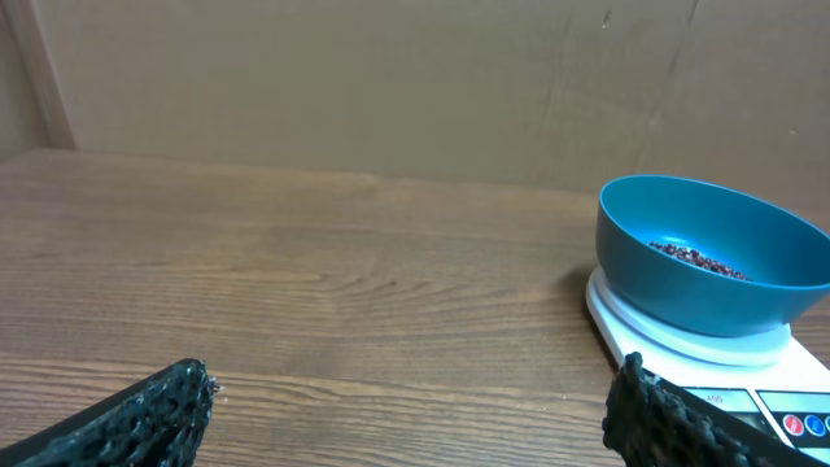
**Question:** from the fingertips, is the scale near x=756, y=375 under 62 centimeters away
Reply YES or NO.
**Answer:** YES

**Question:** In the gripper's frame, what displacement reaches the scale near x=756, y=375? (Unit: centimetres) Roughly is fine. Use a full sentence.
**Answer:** The gripper should go 24 centimeters to the right, 15 centimeters down and 15 centimeters forward.

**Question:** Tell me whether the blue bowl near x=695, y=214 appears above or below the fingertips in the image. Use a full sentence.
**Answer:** In the image, the blue bowl near x=695, y=214 is above the fingertips.

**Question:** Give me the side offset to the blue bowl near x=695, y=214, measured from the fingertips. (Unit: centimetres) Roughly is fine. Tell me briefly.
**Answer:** Best guess: 26 centimeters to the right.

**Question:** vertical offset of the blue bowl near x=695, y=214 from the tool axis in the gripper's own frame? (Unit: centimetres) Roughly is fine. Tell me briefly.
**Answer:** Move the gripper 8 centimeters down.

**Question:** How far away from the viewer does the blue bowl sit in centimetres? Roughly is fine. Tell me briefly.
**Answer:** It's roughly 39 centimeters from the lens.

